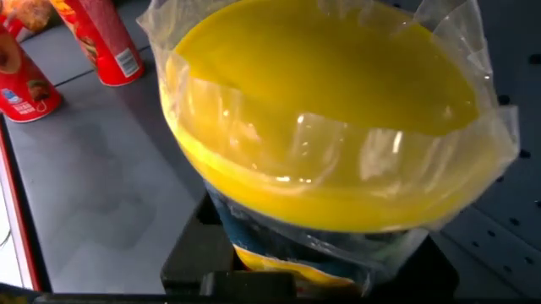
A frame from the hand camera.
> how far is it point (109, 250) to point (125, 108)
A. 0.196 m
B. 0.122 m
A.
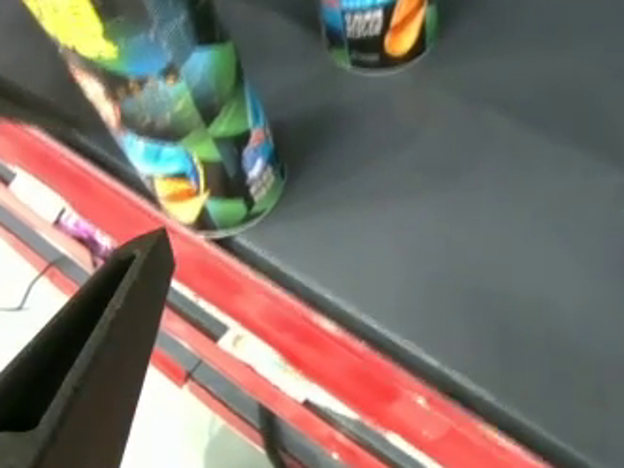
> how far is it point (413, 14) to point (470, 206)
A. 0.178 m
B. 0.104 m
B.
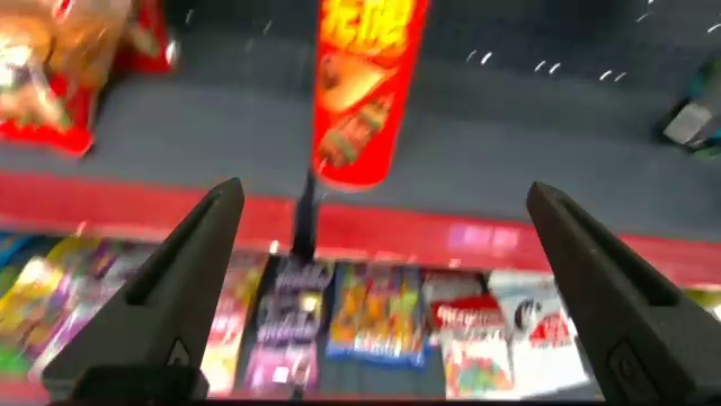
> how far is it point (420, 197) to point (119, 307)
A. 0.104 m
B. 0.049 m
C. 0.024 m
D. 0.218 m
D.
